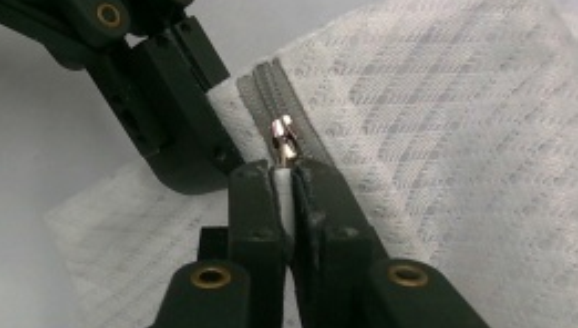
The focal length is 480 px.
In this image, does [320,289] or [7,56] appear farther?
[7,56]

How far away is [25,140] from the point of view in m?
0.184

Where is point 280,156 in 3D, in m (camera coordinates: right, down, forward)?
(-0.002, -0.002, 0.103)

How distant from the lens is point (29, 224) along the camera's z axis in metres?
0.163

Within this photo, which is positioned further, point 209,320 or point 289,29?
point 289,29

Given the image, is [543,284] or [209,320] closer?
[209,320]

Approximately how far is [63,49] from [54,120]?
10.1 centimetres

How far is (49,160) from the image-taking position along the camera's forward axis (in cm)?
17.7

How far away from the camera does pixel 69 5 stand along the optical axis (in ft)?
0.303

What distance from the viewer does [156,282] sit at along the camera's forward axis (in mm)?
142

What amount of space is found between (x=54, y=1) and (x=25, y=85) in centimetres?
12.7

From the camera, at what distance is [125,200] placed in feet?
0.522

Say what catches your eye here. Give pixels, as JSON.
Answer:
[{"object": "bag", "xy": [470, 145]}]

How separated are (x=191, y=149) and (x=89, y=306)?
0.070 m

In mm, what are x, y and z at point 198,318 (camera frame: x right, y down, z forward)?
(-11, 19, 59)

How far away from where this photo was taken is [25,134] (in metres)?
0.186

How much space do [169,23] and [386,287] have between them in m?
0.080

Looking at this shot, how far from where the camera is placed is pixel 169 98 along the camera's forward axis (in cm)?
10.3
